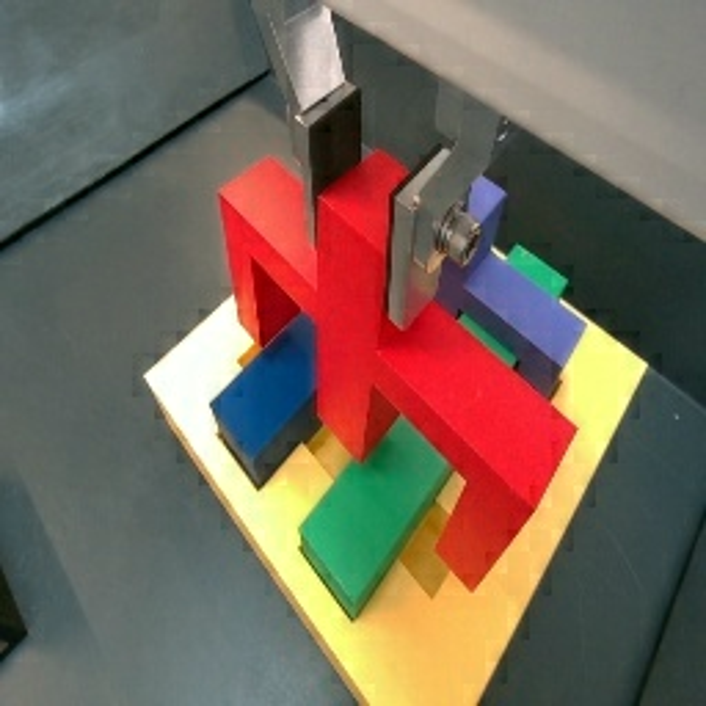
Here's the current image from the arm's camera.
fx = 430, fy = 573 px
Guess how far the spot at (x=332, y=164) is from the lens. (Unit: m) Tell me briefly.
Close to 0.140 m.
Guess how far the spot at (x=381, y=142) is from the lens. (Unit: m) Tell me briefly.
Close to 0.447 m.
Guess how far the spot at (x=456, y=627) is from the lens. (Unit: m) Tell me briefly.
Close to 0.208 m.
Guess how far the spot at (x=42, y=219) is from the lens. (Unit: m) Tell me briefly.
Close to 0.413 m.
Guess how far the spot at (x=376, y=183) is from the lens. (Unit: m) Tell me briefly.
Close to 0.143 m.
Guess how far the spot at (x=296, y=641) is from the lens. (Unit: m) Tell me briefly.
Close to 0.255 m.
